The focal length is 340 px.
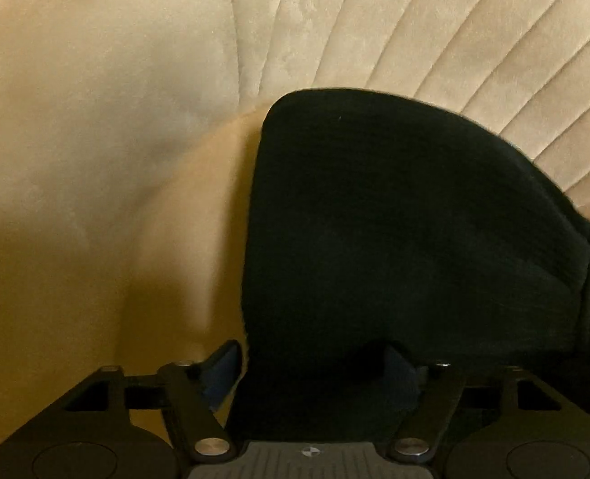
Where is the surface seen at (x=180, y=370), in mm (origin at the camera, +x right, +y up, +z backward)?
(-36, -39, -93)

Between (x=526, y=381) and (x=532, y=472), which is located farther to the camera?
(x=526, y=381)

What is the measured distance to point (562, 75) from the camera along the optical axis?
195 mm

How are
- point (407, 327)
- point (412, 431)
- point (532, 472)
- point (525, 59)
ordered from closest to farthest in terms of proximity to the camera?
point (532, 472) < point (412, 431) < point (407, 327) < point (525, 59)

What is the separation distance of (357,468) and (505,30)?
0.979 feet

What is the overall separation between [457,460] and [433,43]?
28.2cm

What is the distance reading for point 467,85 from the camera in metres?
0.251

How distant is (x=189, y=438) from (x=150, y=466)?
0.012m

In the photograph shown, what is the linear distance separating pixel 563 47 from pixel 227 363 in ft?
1.067

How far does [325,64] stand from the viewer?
0.251 metres

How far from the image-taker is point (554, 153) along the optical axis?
0.254 meters

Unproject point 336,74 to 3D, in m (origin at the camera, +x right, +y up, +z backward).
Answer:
(0.033, 0.141, -0.261)

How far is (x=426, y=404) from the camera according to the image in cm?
7.0

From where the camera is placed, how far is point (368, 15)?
0.210 meters

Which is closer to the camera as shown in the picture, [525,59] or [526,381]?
[526,381]

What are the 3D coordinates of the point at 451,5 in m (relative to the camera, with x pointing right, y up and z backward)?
(0.114, 0.182, -0.190)

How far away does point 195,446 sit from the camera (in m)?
0.059

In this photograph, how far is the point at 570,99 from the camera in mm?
205

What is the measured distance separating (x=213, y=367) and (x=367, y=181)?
9.9 centimetres

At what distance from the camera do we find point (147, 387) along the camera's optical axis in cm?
8.2

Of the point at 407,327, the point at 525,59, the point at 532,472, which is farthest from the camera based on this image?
the point at 525,59
